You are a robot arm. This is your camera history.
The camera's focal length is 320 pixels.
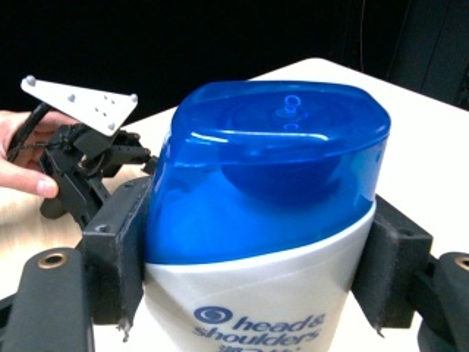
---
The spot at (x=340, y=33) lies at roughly 1.349 meters from the camera.
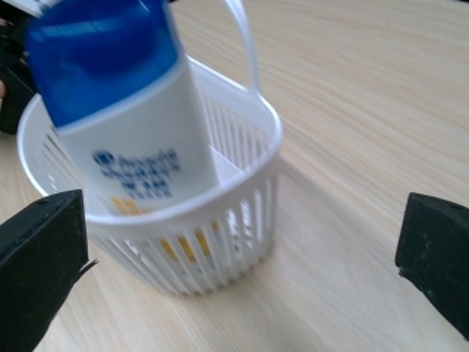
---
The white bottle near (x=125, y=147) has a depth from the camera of 0.116 meters.
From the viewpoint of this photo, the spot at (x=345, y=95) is 0.313 meters away.
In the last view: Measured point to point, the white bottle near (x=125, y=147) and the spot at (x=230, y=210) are 0.055 meters apart.
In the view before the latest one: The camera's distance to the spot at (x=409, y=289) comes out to 0.075 meters.
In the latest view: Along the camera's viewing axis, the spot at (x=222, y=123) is 0.223 meters out.
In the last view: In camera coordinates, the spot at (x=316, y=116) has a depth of 0.300 meters.
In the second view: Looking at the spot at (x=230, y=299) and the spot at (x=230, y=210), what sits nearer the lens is the spot at (x=230, y=210).
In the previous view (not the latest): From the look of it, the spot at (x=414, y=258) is 0.073 meters from the camera.
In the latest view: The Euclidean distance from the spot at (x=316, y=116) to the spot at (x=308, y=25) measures 0.175 meters.
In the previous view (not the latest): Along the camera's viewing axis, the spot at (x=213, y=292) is 0.074 meters out.
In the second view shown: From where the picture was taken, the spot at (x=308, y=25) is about 0.410 meters away.
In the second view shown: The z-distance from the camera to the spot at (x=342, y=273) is 0.205 meters.
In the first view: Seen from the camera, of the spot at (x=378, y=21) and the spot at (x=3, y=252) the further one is the spot at (x=378, y=21).
